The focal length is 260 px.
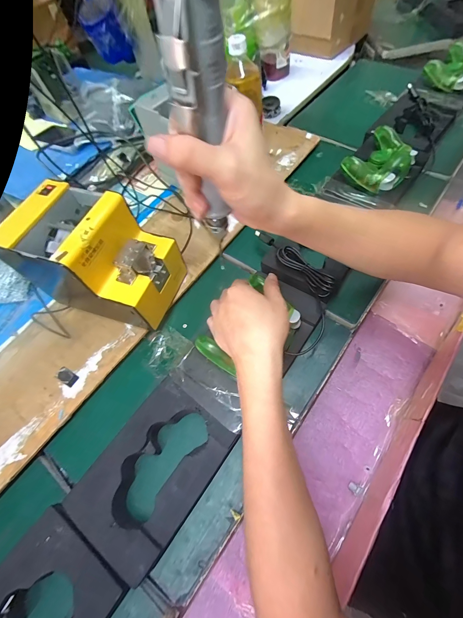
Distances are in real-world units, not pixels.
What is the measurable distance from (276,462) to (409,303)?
16.96 inches

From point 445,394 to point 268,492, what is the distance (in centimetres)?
116.0

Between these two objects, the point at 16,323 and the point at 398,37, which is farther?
the point at 398,37

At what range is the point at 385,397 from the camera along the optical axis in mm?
418

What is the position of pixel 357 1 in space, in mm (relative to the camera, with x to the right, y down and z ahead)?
(354, -840, 753)

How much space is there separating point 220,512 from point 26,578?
0.676 feet

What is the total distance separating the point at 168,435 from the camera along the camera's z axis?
35.6 centimetres

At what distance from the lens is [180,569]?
0.909ft

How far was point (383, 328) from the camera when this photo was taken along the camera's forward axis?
0.477 meters

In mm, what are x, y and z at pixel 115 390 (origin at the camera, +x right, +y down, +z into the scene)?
(-167, 123, 391)

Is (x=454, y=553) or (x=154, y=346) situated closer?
(x=454, y=553)

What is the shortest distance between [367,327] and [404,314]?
0.080 meters

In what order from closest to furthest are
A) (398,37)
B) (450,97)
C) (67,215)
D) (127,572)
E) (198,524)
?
1. (127,572)
2. (198,524)
3. (67,215)
4. (450,97)
5. (398,37)

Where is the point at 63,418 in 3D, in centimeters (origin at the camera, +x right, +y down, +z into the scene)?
(-22.9, 15.5, 37.1)

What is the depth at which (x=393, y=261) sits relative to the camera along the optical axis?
32.6cm

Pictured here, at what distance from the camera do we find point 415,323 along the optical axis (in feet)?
1.555

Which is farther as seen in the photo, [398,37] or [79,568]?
[398,37]

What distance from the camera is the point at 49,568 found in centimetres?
27.6

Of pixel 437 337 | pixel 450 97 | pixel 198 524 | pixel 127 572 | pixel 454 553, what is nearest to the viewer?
pixel 454 553

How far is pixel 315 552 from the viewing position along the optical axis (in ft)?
0.684

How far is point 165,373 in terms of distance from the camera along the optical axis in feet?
1.308

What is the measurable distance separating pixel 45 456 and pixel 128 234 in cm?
32.4

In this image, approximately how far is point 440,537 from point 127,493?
0.357 metres
